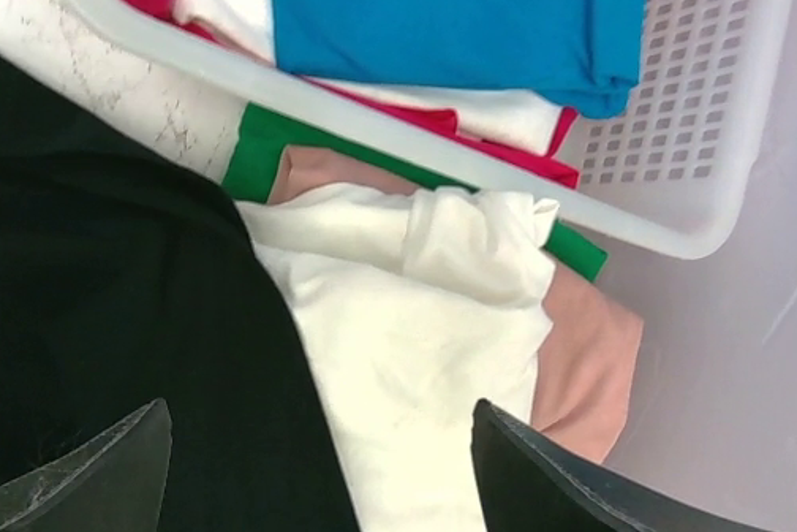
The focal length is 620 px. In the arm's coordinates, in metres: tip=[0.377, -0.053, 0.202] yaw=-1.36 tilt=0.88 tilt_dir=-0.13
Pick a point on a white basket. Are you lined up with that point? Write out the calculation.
White basket: pixel (718, 8)
Going straight down, the gripper lands at: (221, 376)
Error right in the picture ≈ 0.285 m
Error up in the picture ≈ 0.194 m
Picture right, in the arm's axes = (cos(yaw), sin(yaw)) = (cos(-1.36), sin(-1.36)) = (0.209, -0.978)
Picture up, in the arm's axes = (-sin(yaw), cos(yaw)) = (0.978, 0.209)
Move = error right × picture right + error up × picture up = 0.285 × (0.209, -0.978) + 0.194 × (0.978, 0.209) = (0.249, -0.238) m
New position = tip + move = (0.377, -0.053) + (0.249, -0.238) = (0.626, -0.291) m
Distance to move = √(0.249² + (-0.238)²) = 0.344 m
Lined up (within 0.02 m)? 0.344 ≥ 0.02, so no
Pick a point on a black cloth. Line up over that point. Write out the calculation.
Black cloth: pixel (33, 277)
Going straight down, the gripper lands at: (221, 376)
Error right in the picture ≈ -0.069 m
Error up in the picture ≈ 0.041 m
Picture right, in the arm's axes = (cos(yaw), sin(yaw)) = (cos(-1.36), sin(-1.36)) = (0.209, -0.978)
Picture up, in the arm's axes = (-sin(yaw), cos(yaw)) = (0.978, 0.209)
Move = error right × picture right + error up × picture up = -0.069 × (0.209, -0.978) + 0.041 × (0.978, 0.209) = (0.026, 0.076) m
New position = tip + move = (0.377, -0.053) + (0.026, 0.076) = (0.403, 0.023) m
Distance to move = √(0.026² + 0.076²) = 0.080 m
Lined up before moving (within 0.02 m)? 0.080 ≥ 0.02, so no
